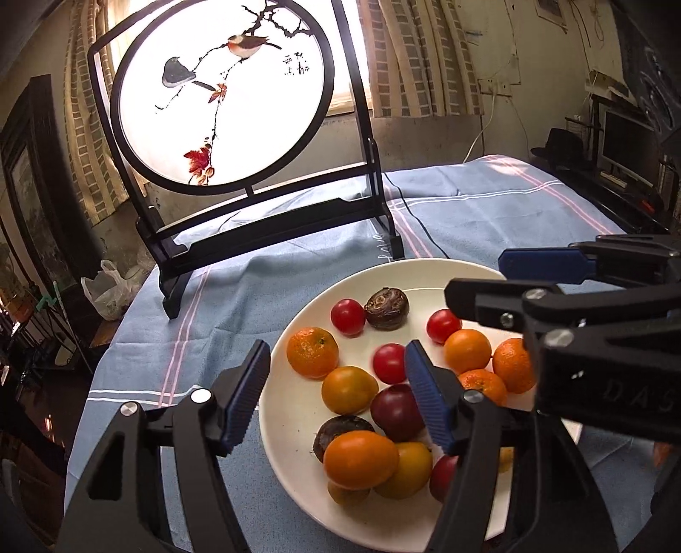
<question>Please identify which of the spot at pixel [209, 403] and the black wooden stand at [221, 89] is nearest the camera.</question>
<answer>The spot at pixel [209, 403]</answer>
<question>What's the distance from my viewpoint to the spot at pixel [121, 310]?</question>
<answer>824mm</answer>
<question>Give me the depth of the spot at pixel [154, 342].</question>
<answer>290mm</answer>
<question>Depth to the spot at pixel [299, 328], please.</question>
<answer>230mm</answer>
<question>I wonder if the spot at pixel [135, 273] is further away from the camera than the spot at pixel [422, 459].</question>
<answer>Yes</answer>
<question>What is the Euclidean distance between the black wooden stand at [221, 89] and the spot at pixel [154, 342]?</question>
<answer>343mm</answer>
